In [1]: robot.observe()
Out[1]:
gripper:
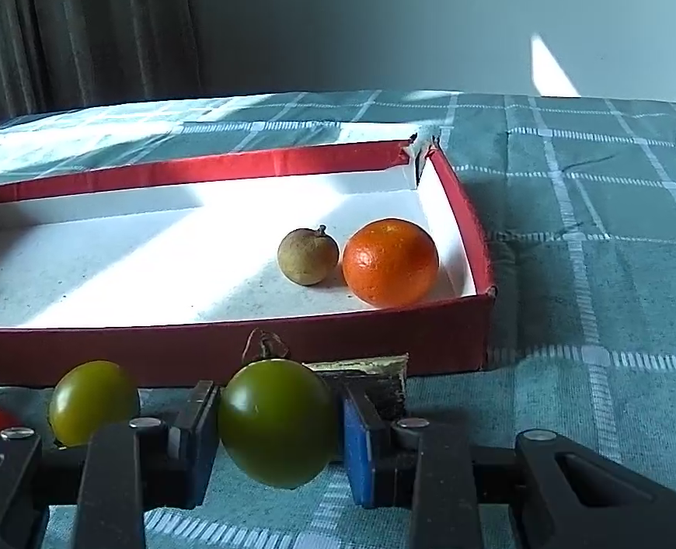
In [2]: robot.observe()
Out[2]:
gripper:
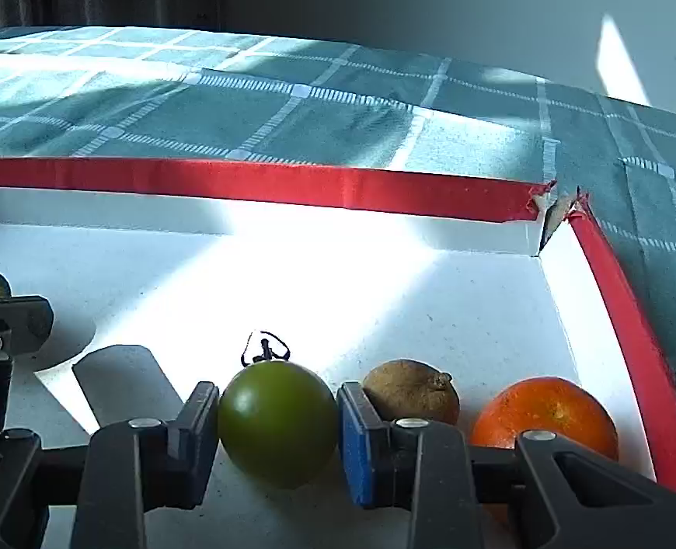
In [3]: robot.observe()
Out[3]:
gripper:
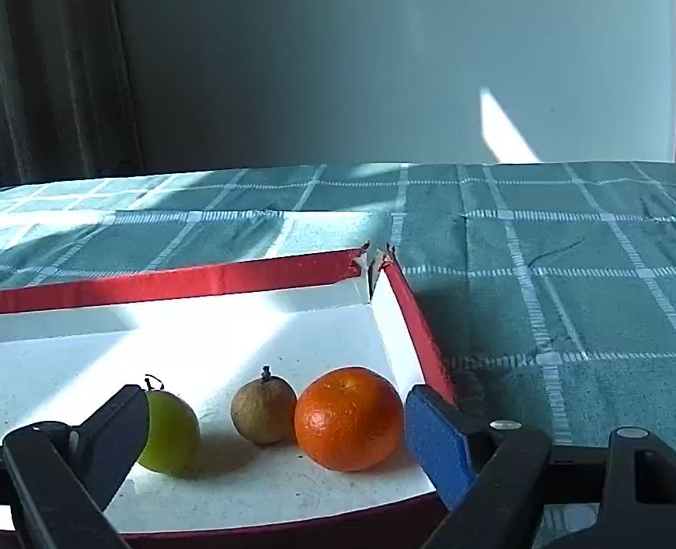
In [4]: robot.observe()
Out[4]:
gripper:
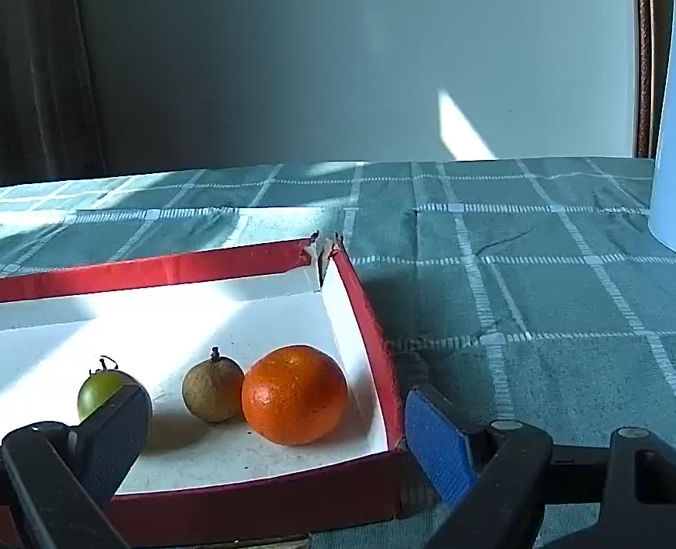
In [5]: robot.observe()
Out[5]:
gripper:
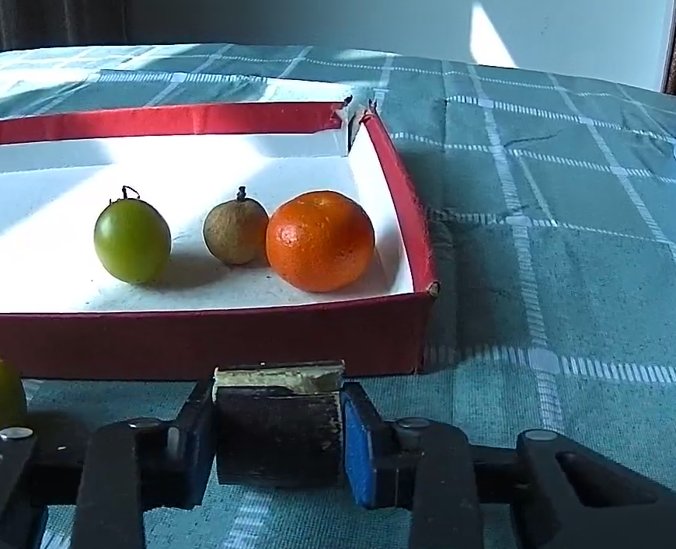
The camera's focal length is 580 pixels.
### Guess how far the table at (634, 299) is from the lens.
Approximately 246 millimeters.

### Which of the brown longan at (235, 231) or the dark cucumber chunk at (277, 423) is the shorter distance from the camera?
The dark cucumber chunk.

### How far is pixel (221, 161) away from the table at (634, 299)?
Approximately 239 millimeters.

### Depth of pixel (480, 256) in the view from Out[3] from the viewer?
Approximately 405 millimeters.

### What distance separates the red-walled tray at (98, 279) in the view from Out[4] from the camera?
Approximately 336 millimeters.

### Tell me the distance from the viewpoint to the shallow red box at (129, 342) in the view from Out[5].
Approximately 174 millimeters.

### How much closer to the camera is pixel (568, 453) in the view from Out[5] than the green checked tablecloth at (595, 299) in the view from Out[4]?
251 millimeters.

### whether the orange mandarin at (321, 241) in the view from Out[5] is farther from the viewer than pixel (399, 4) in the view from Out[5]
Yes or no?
No.

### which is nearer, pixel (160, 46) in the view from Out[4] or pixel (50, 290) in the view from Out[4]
Pixel (50, 290) in the view from Out[4].

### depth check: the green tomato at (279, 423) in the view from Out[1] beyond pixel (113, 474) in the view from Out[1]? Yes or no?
Yes.

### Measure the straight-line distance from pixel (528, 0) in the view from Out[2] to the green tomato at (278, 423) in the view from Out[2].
Approximately 1001 millimeters.

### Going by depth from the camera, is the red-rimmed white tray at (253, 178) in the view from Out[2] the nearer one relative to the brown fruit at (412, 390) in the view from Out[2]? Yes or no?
No.

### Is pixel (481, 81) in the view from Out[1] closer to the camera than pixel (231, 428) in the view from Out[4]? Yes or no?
No.

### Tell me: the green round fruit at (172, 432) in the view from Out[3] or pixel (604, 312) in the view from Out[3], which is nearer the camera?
The green round fruit at (172, 432) in the view from Out[3].

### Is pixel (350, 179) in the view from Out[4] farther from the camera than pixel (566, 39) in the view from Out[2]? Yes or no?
No.

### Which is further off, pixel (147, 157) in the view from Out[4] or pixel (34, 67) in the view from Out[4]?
Pixel (147, 157) in the view from Out[4].

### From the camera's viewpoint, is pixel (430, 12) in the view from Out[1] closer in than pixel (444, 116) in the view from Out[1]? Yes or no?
No.

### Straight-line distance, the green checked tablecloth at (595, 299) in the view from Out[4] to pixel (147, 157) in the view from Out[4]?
Approximately 1228 millimeters.

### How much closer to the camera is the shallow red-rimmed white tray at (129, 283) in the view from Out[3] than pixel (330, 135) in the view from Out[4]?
846 millimeters.

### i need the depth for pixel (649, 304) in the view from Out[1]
Approximately 252 millimeters.

